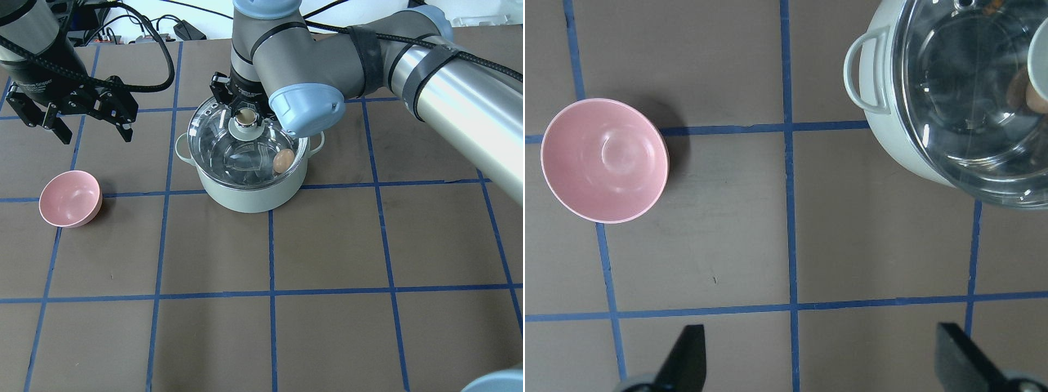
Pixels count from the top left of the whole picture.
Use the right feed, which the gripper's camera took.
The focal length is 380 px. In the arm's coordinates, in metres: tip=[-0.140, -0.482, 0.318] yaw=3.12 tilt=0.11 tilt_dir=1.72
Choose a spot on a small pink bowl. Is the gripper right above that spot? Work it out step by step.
Small pink bowl: at (604, 160)
Spot straight below the gripper: (793, 190)
Gap right in the picture ≈ -0.225 m
Gap up in the picture ≈ 0.042 m
Picture right, in the arm's axes = (cos(yaw), sin(yaw)) = (cos(3.12), sin(3.12)) = (-1.000, 0.022)
Picture up, in the arm's axes = (-sin(yaw), cos(yaw)) = (-0.022, -1.000)
Move = gap right × picture right + gap up × picture up = -0.225 × (-1.000, 0.022) + 0.042 × (-0.022, -1.000) = (0.224, -0.047) m
Target = tip + move = (-0.140, -0.482) + (0.224, -0.047) = (0.084, -0.529) m
Distance to move = √(0.224² + (-0.047)²) = 0.229 m
Lined up (within 0.02 m)? 0.229 ≥ 0.02, so no
